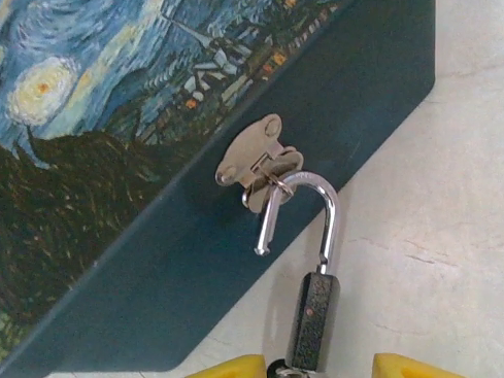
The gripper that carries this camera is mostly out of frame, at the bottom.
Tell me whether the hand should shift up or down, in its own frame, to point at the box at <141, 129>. Go up.
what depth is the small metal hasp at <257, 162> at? Approximately 10.4 centimetres.
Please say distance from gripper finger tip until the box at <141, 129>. Estimated at 7.3 centimetres.
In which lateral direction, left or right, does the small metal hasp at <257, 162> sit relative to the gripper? It's left for the small metal hasp at <257, 162>.
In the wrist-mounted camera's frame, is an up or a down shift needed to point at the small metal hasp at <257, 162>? Nudge it up.
